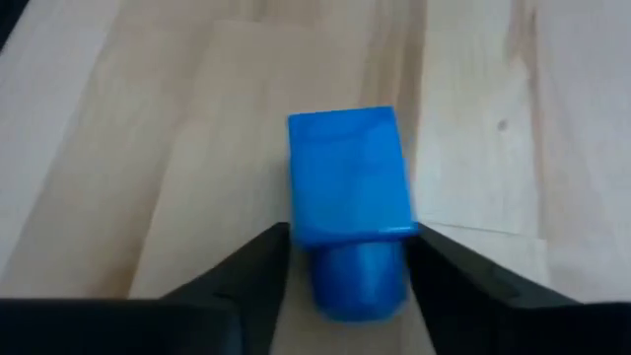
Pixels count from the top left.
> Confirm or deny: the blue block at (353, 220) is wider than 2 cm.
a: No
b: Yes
b
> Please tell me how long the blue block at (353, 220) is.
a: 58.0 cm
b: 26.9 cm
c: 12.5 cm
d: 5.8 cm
d
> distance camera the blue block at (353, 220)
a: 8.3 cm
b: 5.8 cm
a
